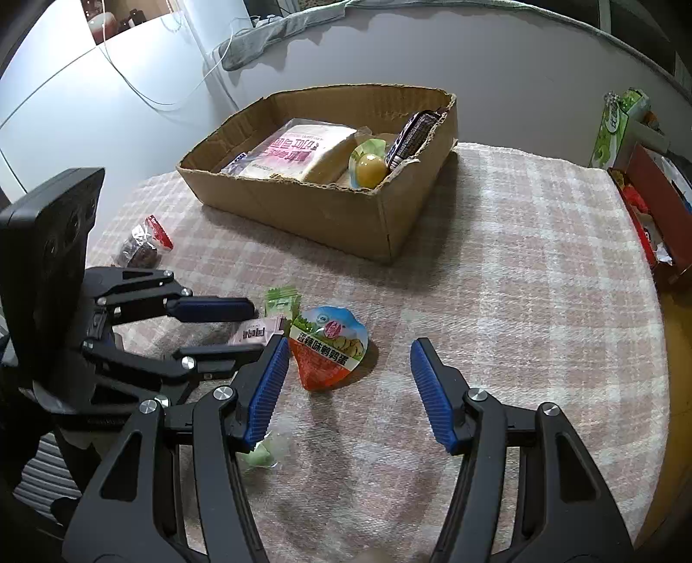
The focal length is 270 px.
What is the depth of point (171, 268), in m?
0.234
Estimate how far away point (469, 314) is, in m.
0.143
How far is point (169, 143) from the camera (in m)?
0.521
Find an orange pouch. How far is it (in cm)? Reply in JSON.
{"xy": [329, 347], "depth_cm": 13.4}
